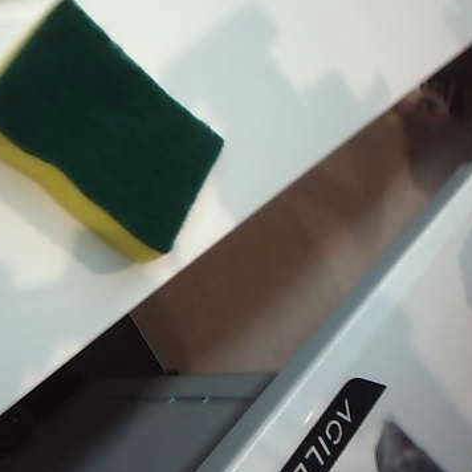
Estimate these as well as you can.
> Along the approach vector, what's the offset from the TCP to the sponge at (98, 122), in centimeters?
17.6
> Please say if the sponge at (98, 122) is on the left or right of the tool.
left
